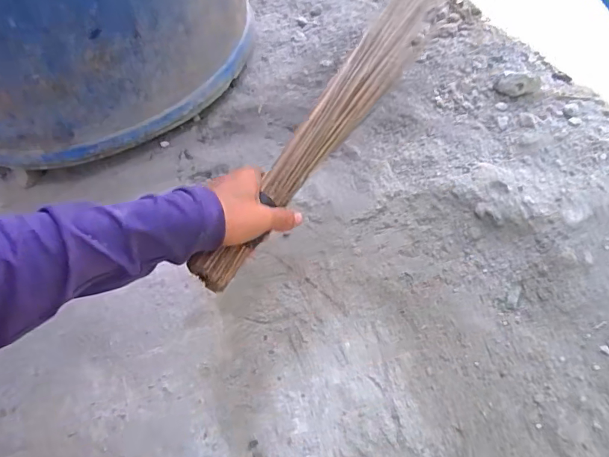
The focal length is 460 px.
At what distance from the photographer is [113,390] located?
491 mm

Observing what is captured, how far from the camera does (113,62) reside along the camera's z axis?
1.846 ft

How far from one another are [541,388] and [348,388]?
0.20 metres

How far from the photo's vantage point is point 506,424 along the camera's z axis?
1.528ft

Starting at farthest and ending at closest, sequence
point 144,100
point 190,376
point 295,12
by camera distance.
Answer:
point 295,12
point 144,100
point 190,376

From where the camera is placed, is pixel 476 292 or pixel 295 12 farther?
pixel 295 12

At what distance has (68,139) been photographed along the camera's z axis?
24.39 inches

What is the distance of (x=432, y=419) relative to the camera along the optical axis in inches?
18.27

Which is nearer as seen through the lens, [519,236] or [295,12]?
[519,236]

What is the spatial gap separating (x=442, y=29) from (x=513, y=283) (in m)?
0.56

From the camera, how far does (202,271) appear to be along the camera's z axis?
403mm

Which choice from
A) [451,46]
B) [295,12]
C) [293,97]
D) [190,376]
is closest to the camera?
[190,376]

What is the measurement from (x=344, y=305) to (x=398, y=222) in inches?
5.59

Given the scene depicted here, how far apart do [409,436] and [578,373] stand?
0.20 metres

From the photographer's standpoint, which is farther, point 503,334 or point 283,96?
point 283,96

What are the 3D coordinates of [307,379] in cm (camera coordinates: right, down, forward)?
(0.3, 16.1, 48.3)

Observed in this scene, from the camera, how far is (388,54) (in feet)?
1.64

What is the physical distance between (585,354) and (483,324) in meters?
0.10

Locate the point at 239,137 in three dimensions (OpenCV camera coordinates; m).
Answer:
(-0.100, -0.139, 0.709)

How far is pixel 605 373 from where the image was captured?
487 millimetres

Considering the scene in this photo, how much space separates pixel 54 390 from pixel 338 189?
1.386 ft

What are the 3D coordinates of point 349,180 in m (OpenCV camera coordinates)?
(0.061, -0.065, 0.639)

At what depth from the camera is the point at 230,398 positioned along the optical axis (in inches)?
18.71
